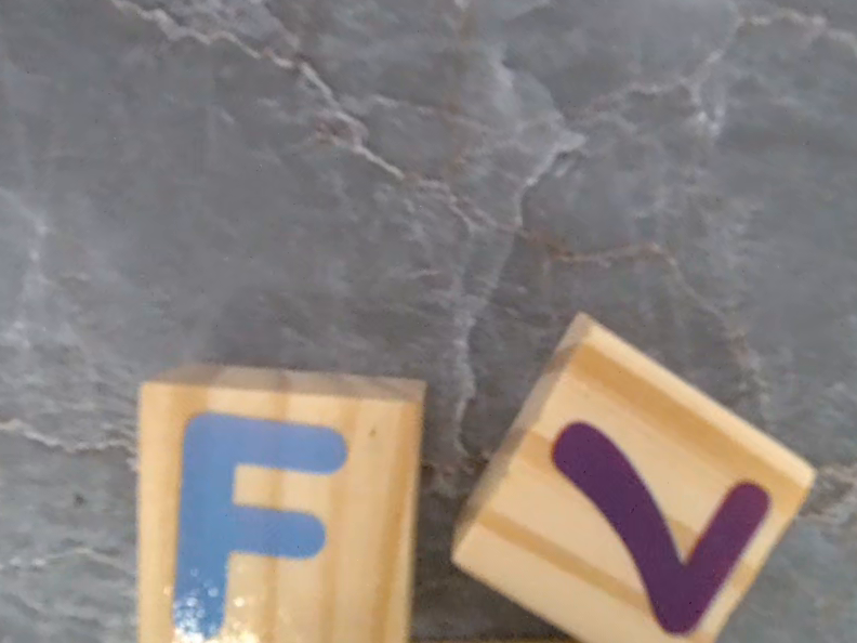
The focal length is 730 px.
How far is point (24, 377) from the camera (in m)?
0.090
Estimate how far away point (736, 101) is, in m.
0.088
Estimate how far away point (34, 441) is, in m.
0.091
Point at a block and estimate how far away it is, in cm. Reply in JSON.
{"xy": [281, 458], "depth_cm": 7.7}
